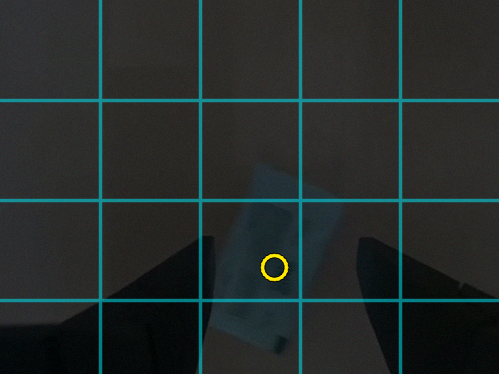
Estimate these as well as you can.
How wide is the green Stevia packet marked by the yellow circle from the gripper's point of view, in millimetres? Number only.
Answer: 33
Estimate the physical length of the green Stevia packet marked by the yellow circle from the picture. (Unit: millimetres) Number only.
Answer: 61
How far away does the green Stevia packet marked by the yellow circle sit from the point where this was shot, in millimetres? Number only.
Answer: 125
